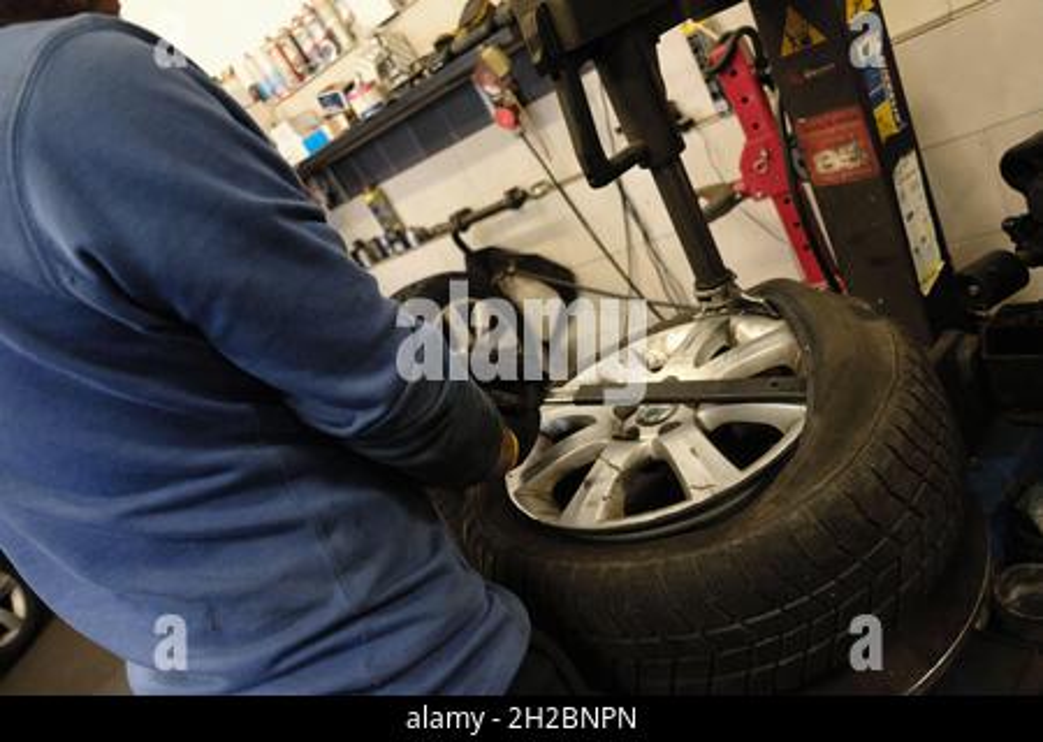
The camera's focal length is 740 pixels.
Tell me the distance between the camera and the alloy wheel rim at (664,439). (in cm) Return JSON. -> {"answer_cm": 107.0}
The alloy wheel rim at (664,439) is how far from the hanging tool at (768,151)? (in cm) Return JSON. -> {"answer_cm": 74.9}
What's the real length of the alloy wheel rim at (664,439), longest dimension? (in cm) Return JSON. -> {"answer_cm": 48.1}
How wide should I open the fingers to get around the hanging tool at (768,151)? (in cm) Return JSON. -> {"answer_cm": 9.4}
